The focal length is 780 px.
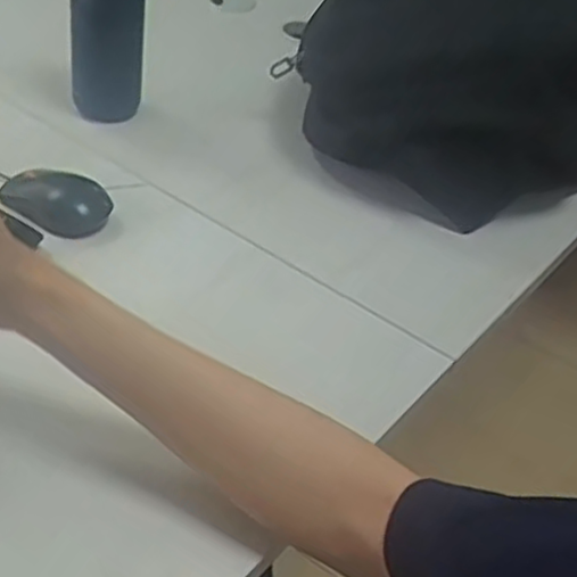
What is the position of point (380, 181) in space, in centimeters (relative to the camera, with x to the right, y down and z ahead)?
(8.6, -10.1, 79.7)

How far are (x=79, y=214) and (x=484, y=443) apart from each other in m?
1.08

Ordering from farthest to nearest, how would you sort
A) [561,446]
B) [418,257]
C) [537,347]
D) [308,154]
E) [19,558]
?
[537,347], [561,446], [308,154], [418,257], [19,558]

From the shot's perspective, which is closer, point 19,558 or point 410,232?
point 19,558

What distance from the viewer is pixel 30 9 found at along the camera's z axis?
91.9cm

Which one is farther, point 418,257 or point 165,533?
point 418,257

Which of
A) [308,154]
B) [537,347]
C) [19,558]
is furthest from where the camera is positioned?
[537,347]

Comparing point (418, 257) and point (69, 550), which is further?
point (418, 257)

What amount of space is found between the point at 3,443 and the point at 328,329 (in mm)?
284

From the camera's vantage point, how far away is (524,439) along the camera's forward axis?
157.5cm

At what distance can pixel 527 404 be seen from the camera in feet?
5.45

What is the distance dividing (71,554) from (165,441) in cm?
8.9

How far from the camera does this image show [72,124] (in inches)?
32.25

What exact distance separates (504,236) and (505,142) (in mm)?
88

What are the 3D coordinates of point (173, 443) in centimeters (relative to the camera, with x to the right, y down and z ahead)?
(-6.9, 9.3, 45.9)

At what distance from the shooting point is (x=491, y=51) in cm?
70.1

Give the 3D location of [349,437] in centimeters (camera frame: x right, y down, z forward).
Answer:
(3.6, 8.8, 46.0)

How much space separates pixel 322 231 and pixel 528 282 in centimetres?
19.6

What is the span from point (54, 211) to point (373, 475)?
39.2cm

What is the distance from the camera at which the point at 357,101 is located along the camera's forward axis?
2.509ft

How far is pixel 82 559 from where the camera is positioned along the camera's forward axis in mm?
440

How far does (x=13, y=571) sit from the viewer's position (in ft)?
1.41

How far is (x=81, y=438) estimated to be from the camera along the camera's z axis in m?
0.51
